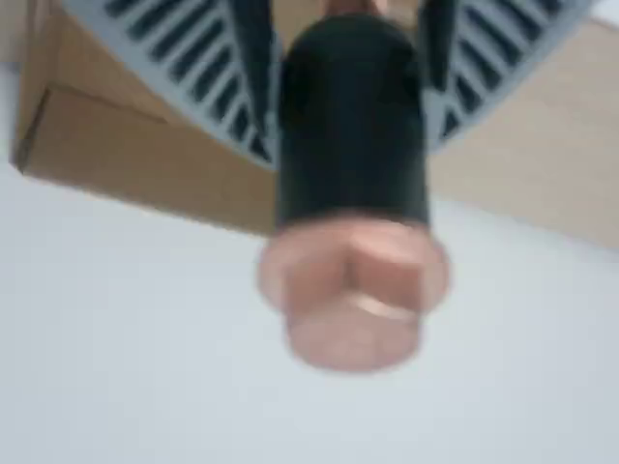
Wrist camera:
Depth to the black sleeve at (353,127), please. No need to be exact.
4in
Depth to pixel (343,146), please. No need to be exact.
4in
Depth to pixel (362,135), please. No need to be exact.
4in
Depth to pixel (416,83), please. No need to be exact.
5in
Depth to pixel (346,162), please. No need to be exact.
4in
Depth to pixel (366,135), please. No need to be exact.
4in
